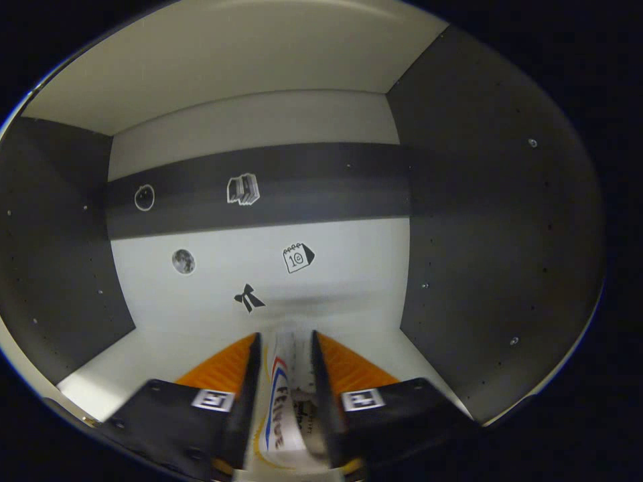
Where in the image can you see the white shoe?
[282,402]

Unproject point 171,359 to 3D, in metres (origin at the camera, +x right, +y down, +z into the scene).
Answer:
(-0.213, 0.202, 0.213)

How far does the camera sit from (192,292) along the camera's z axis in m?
0.265

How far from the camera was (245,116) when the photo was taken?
247 mm

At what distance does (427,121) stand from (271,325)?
14.65 inches

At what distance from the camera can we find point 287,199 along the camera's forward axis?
0.268 metres

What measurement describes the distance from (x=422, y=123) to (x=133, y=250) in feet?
1.530

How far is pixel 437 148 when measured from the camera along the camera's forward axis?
0.197 metres

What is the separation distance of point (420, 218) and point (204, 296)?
0.327m

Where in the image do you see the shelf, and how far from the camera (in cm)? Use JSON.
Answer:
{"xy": [171, 342], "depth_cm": 25.0}

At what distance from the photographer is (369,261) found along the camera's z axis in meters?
0.290

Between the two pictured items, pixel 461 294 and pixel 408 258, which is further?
pixel 408 258

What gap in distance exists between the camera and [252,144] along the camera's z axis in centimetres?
25.4

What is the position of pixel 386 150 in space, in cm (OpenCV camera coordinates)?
(9.9, -14.5, 27.5)

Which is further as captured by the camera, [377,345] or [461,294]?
[377,345]

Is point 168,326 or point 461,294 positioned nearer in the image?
point 461,294

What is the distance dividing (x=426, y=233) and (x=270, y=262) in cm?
20.9

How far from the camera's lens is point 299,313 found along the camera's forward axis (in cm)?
28.7

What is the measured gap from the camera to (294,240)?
275 mm
